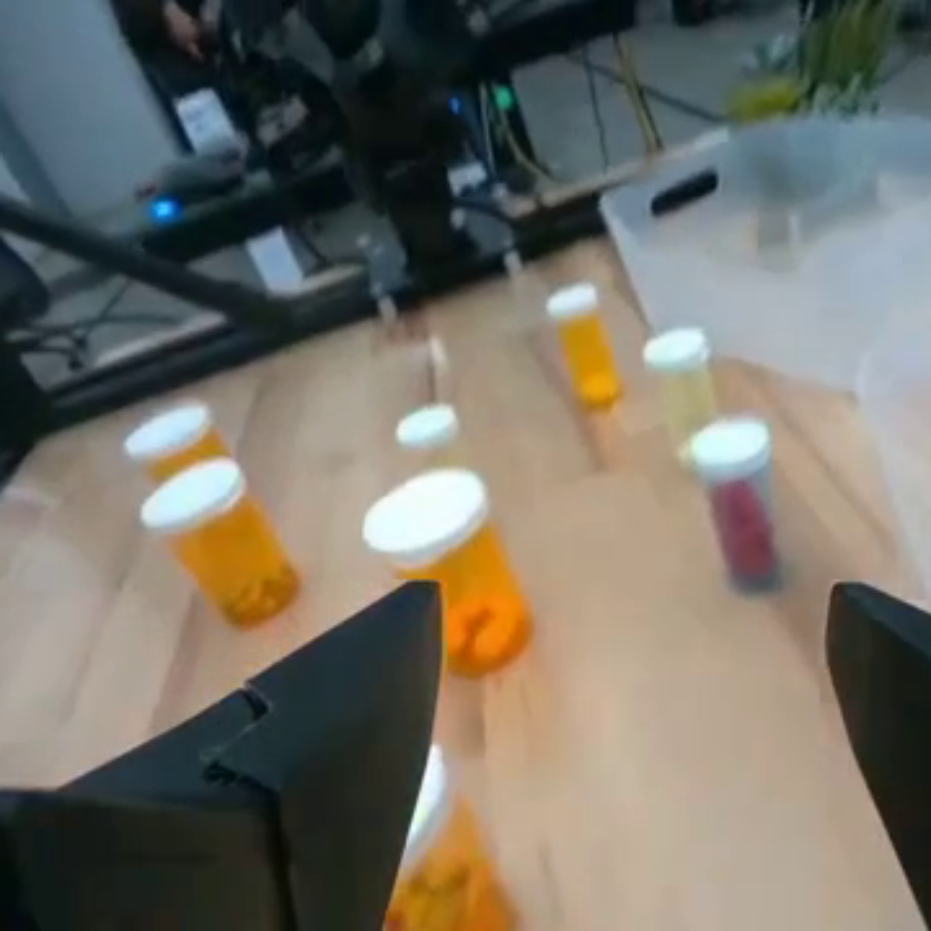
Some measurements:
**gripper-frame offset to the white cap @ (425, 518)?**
Left: 60 mm, down: 60 mm and forward: 165 mm.

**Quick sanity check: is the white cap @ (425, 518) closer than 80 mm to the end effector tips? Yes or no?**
No.

